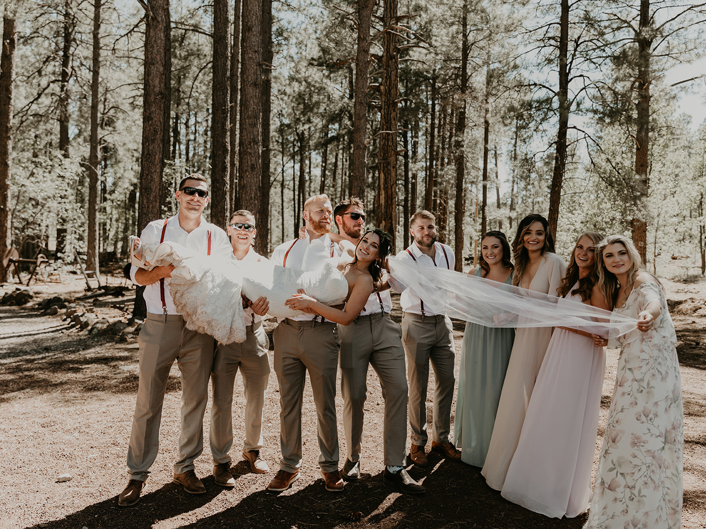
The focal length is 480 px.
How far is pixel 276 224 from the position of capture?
5113 cm

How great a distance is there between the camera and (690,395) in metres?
6.53

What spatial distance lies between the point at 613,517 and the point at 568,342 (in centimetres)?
116

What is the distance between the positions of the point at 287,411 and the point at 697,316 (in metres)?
13.6

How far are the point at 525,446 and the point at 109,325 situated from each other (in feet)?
29.0

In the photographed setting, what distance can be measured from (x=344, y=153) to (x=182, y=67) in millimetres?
10796

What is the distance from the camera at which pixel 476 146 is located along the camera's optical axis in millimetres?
20126

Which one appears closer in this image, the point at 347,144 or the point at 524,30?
the point at 524,30

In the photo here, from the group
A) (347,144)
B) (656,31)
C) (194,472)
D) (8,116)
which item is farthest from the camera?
(347,144)

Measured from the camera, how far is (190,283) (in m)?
3.46

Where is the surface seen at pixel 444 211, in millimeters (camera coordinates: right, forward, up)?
(4221, 22044, 2451)

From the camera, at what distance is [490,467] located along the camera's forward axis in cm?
381

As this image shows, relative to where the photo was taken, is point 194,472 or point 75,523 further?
point 194,472

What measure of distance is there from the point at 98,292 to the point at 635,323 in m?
14.9

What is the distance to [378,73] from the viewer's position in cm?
923

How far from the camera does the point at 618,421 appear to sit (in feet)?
10.2

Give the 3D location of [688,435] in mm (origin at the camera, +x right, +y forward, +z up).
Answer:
(3619, 5109, -1839)

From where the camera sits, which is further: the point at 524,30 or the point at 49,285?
the point at 49,285

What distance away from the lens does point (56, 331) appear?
32.3 ft

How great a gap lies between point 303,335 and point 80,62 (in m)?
20.4

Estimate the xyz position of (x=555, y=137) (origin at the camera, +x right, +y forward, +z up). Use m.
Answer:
(5.67, 13.33, 3.57)

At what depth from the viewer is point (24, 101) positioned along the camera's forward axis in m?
21.0

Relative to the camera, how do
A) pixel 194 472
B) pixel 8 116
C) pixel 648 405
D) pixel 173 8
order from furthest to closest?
pixel 173 8, pixel 8 116, pixel 194 472, pixel 648 405
